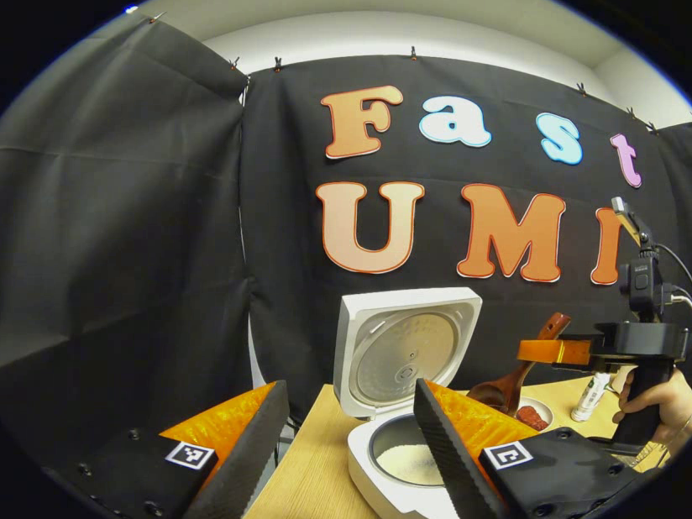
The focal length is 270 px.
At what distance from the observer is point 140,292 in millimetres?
479

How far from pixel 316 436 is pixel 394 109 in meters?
1.056

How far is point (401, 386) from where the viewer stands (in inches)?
15.23

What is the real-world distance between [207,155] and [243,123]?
257 mm

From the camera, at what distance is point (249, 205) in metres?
0.848

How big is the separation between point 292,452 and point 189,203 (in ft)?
2.420

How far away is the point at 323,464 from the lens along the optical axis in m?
0.373

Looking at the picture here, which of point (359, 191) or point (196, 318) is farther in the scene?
point (359, 191)

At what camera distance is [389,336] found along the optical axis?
13.32 inches

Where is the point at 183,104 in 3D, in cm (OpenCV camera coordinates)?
(-46.8, -52.0, 54.6)

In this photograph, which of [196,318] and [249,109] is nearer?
[196,318]

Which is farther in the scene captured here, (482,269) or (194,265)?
(482,269)

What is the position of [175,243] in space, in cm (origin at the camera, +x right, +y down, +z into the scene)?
(-43.9, -5.5, 59.4)

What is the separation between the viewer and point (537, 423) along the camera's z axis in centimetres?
41.1

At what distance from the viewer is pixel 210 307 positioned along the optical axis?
71.1 centimetres

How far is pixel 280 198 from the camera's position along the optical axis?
847mm

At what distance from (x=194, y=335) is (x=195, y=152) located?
59.4 cm

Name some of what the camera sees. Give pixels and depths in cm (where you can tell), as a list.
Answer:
- brown wooden spoon (495, 391): 25.3 cm
- white rice cooker (401, 500)
